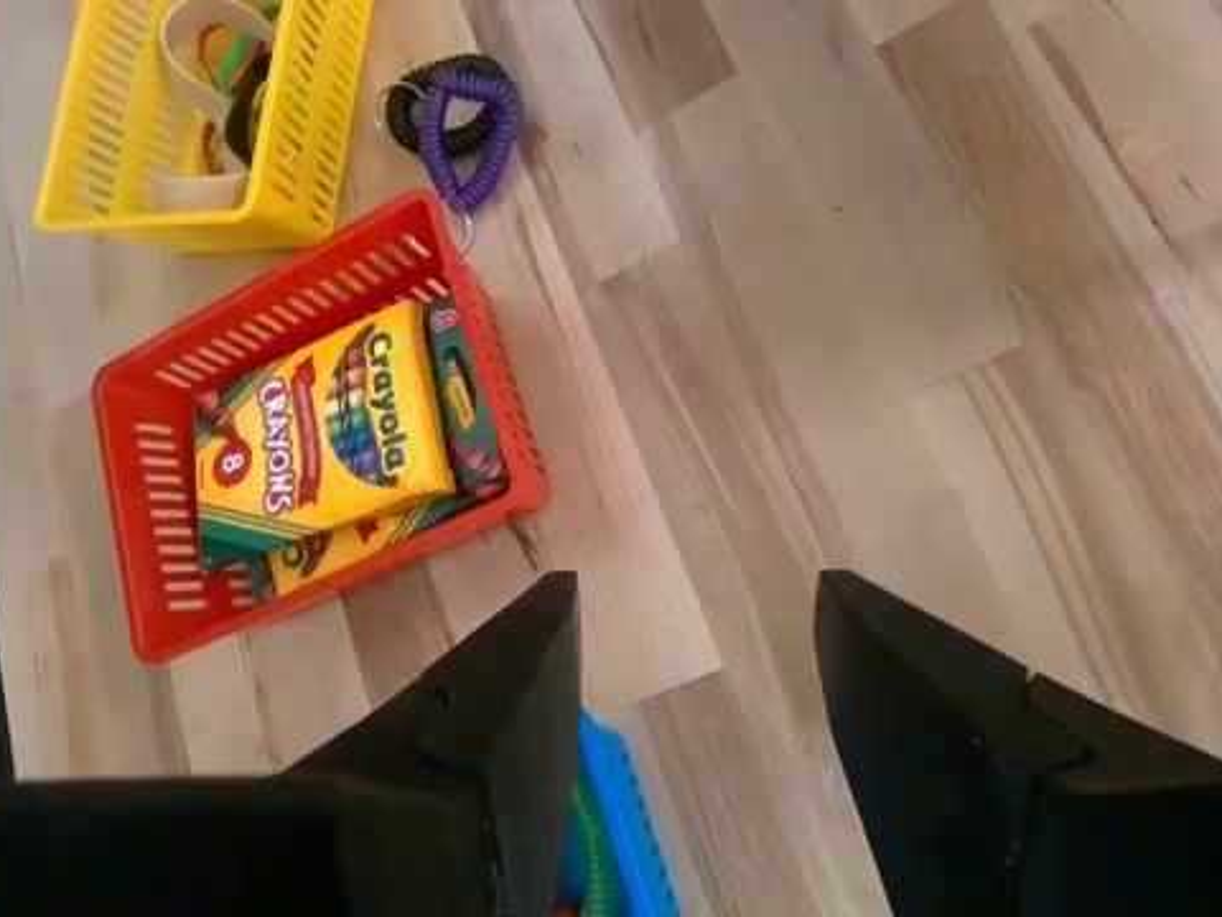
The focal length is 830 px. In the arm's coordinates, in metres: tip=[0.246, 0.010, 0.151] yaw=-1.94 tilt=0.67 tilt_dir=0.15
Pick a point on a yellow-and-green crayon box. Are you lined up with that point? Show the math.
Yellow-and-green crayon box: pixel (322, 457)
Spot straight below the gripper: (863, 622)
Offset right in the image ≈ -0.171 m
Offset up in the image ≈ 0.056 m
Image right, in the arm's axes = (cos(yaw), sin(yaw)) = (cos(-1.94), sin(-1.94)) = (-0.361, -0.933)
Image up, in the arm's axes = (-sin(yaw), cos(yaw)) = (0.933, -0.361)
Move = offset right * image right + offset up * image up = -0.171 * (-0.361, -0.933) + 0.056 * (0.933, -0.361) = (0.114, 0.139) m
Target = tip + move = (0.246, 0.010) + (0.114, 0.139) = (0.360, 0.149) m
Length of the move = sqrt(0.114^2 + 0.139^2) = 0.180 m
Lined up (within 0.02 m)? 0.180 >= 0.02, so no
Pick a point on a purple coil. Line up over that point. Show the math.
Purple coil: pixel (456, 85)
Spot straight below the gripper: (863, 622)
Offset right in the image ≈ -0.136 m
Offset up in the image ≈ 0.205 m
Image right, in the arm's axes = (cos(yaw), sin(yaw)) = (cos(-1.94), sin(-1.94)) = (-0.361, -0.933)
Image up, in the arm's axes = (-sin(yaw), cos(yaw)) = (0.933, -0.361)
Move = offset right * image right + offset up * image up = -0.136 * (-0.361, -0.933) + 0.205 * (0.933, -0.361) = (0.240, 0.053) m
Target = tip + move = (0.246, 0.010) + (0.240, 0.053) = (0.486, 0.063) m
Length of the move = sqrt(0.240^2 + 0.053^2) = 0.246 m
Already lined up (within 0.02 m)? 0.246 >= 0.02, so no
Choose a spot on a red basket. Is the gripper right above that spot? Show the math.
Red basket: pixel (390, 258)
Spot straight below the gripper: (863, 622)
Offset right in the image ≈ -0.147 m
Offset up in the image ≈ 0.125 m
Image right, in the arm's axes = (cos(yaw), sin(yaw)) = (cos(-1.94), sin(-1.94)) = (-0.361, -0.933)
Image up, in the arm's axes = (-sin(yaw), cos(yaw)) = (0.933, -0.361)
Move = offset right * image right + offset up * image up = -0.147 * (-0.361, -0.933) + 0.125 * (0.933, -0.361) = (0.170, 0.092) m
Target = tip + move = (0.246, 0.010) + (0.170, 0.092) = (0.416, 0.102) m
Length of the move = sqrt(0.170^2 + 0.092^2) = 0.193 m
Lined up (within 0.02 m)? 0.193 >= 0.02, so no
